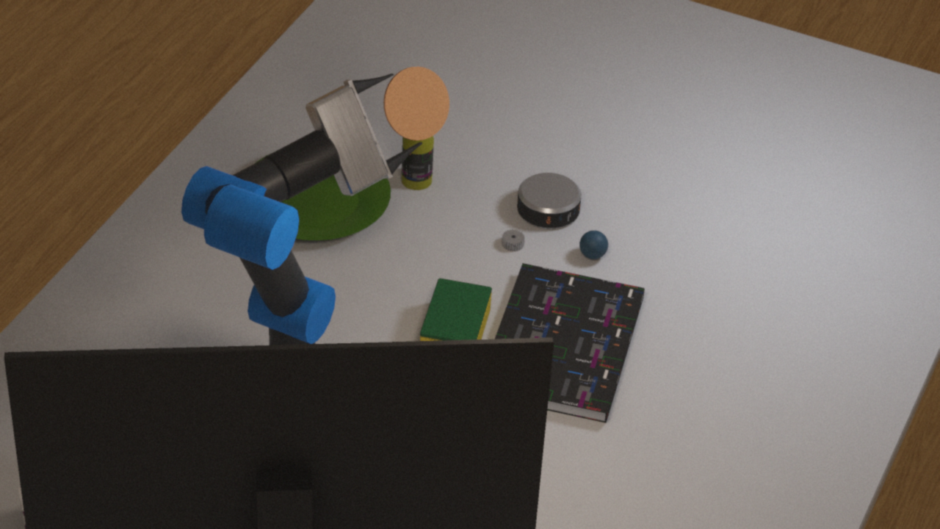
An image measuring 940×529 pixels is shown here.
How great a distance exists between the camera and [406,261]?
9.389ft

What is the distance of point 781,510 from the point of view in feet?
8.403

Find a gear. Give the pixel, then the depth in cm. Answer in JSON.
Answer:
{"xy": [512, 240], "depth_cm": 288.3}

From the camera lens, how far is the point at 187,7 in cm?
486.4

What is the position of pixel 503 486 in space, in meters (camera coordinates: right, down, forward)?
(0.034, 0.226, 2.232)

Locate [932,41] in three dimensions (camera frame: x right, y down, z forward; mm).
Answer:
(1035, -499, 4900)

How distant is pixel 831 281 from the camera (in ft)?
9.424

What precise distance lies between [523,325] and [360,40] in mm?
667

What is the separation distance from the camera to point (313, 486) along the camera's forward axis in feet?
7.241

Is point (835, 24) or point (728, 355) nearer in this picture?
point (728, 355)

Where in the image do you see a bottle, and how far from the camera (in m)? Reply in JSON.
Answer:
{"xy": [418, 164], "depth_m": 2.945}

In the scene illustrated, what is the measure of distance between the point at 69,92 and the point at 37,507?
2528 mm

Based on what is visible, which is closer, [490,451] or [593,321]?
[490,451]

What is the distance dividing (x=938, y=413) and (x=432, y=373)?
2096 millimetres

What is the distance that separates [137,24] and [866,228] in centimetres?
229.1

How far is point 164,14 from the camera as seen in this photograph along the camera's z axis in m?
4.841

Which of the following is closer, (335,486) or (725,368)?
(335,486)

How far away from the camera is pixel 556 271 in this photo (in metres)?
2.835

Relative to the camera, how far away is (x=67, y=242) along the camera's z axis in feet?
13.943
